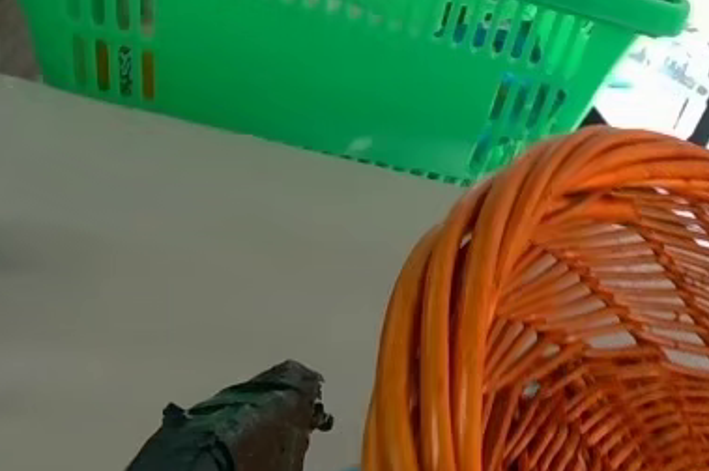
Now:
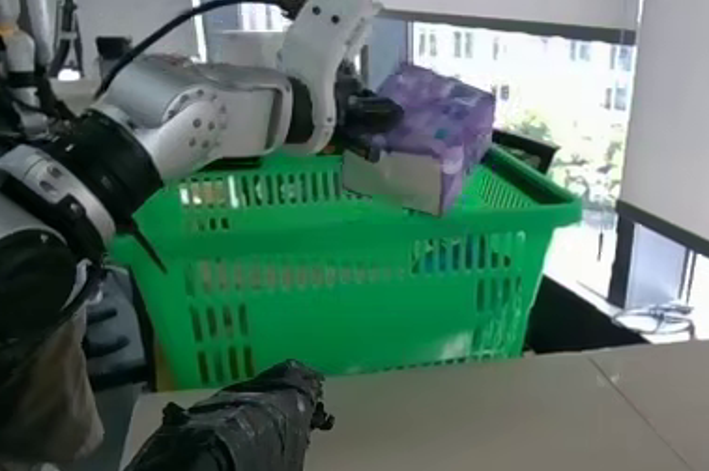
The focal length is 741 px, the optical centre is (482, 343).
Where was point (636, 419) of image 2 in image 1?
hidden
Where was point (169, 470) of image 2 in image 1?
on the gripper
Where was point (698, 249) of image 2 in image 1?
out of view
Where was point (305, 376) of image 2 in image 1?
on the gripper
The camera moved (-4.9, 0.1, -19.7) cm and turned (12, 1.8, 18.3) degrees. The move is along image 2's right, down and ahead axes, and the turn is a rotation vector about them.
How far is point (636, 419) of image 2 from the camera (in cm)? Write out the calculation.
Match in image 1: hidden, so can't triangulate
Depth ≈ 56.7 cm
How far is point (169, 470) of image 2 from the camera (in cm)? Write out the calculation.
Match in image 1: it moves with the camera, so can't triangulate
Depth ≈ 6.8 cm
